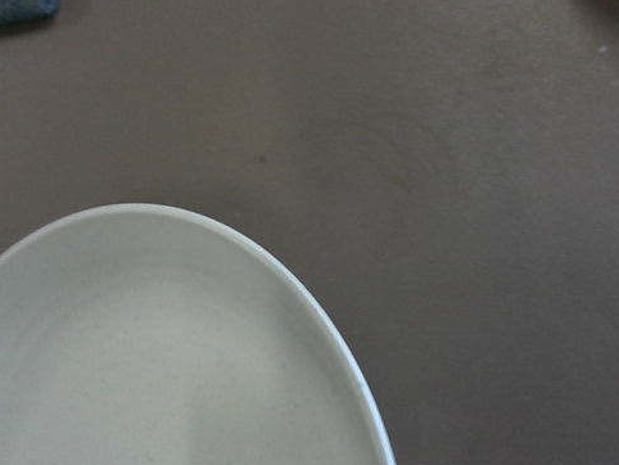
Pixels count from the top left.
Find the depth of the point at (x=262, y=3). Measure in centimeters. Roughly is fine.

Roughly 26 centimeters.

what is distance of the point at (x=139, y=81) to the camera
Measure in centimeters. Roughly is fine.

The camera is 27 centimeters from the point at (x=139, y=81).

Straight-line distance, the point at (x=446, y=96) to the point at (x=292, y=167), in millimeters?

I'd say 65 millimeters.

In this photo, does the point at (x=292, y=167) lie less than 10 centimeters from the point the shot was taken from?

no

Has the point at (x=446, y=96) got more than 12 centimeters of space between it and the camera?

yes

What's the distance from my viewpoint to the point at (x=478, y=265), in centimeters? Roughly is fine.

20 centimeters from the camera.

